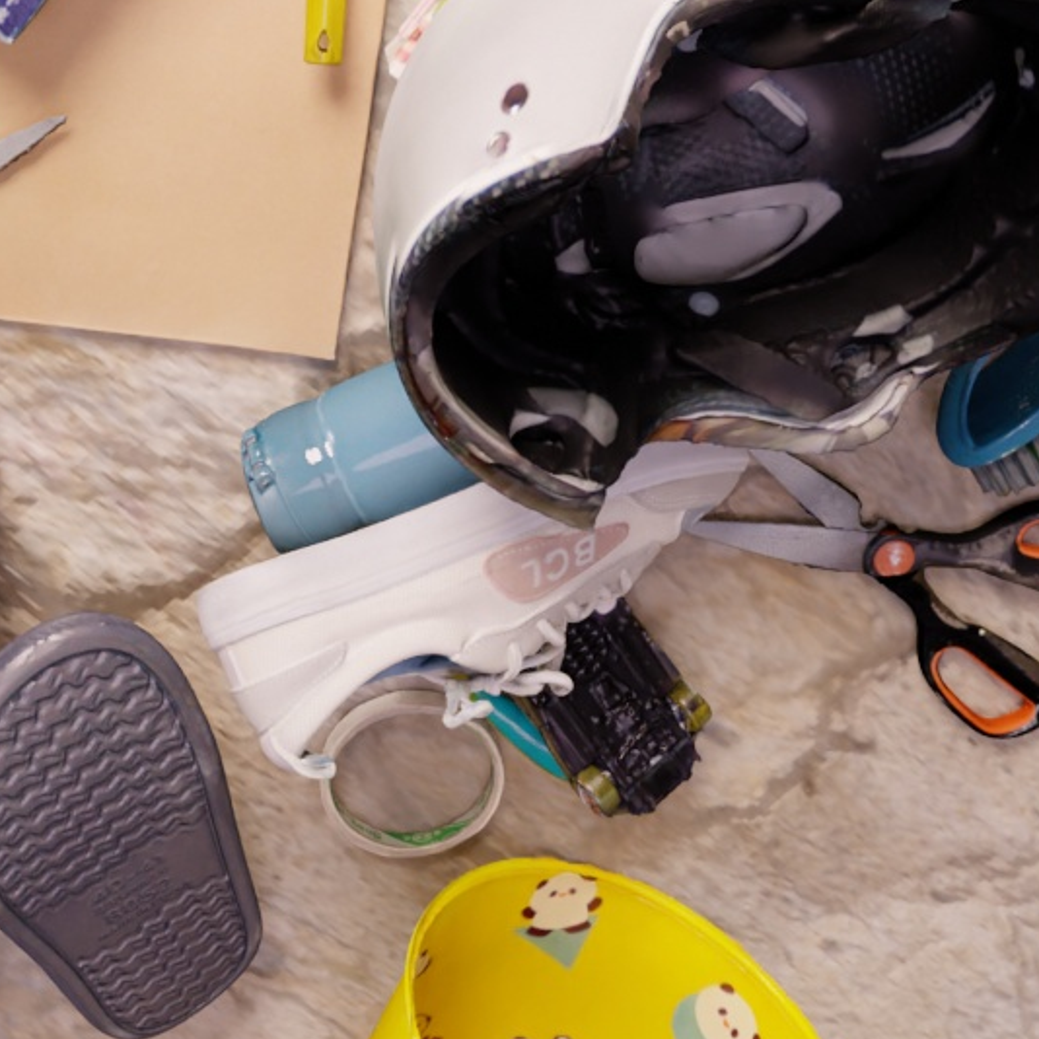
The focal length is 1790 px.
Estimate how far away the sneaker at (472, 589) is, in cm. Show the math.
Edges: (218, 656), (751, 460)
Actual size across the view ≈ 22.5 cm
Apparent size = √((751 - 218)² + (656 - 460)²) = 568 px
Distance = focal length · actual size / apparent size = 1790 · 22.5 / 568 = 70.9 cm
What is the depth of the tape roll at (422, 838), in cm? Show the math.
Edges: (318, 783), (504, 783)
Actual size across the view ≈ 8.7 cm
Apparent size = 504 - 318 = 186 px
Distance = focal length · actual size / apparent size = 1790 · 8.7 / 186 = 83.7 cm
